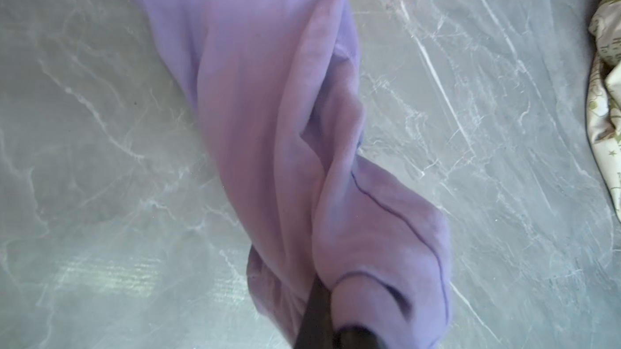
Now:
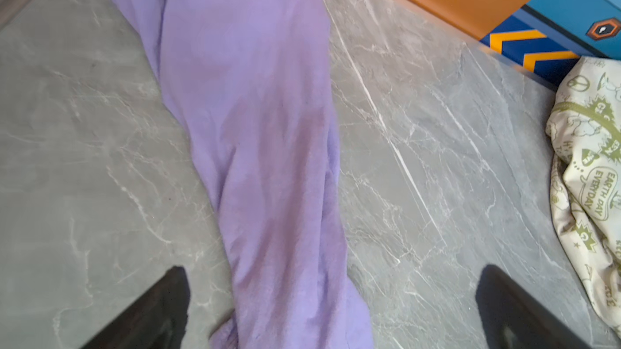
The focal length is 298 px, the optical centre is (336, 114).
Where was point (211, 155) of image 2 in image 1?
[182, 42]
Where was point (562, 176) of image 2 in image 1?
[604, 79]
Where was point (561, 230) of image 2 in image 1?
[595, 138]
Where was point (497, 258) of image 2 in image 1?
[527, 169]
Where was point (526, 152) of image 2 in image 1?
[566, 53]
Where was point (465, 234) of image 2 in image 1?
[495, 143]
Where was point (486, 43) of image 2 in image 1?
out of view
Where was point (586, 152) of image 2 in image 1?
out of view
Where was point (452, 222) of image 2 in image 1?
[482, 131]
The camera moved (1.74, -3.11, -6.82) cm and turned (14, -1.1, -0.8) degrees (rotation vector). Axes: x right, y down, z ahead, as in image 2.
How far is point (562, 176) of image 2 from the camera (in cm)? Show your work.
In image 1: (604, 79)
Lens distortion: small
Without the rotation = (604, 79) rotated by (-14, 1.1, 0.8) degrees = (615, 156)
Parallax in x = 615 - 562 = 53 px
Pixels from centre = 615 - 336 = 279 px
Depth = (focal length · move right - pixels from centre · move ahead) / parallax = (298 · 1.74 - 279 · (-6.82)) / 53 = (518.52 - (-1902.78)) / 53 = 2421.3 / 53 = 45.7 cm
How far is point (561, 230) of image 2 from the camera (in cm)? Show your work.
In image 1: (595, 138)
Lens distortion: small, but non-square pixels can throw off triangulation
Depth by eye ≈ 42.4 cm
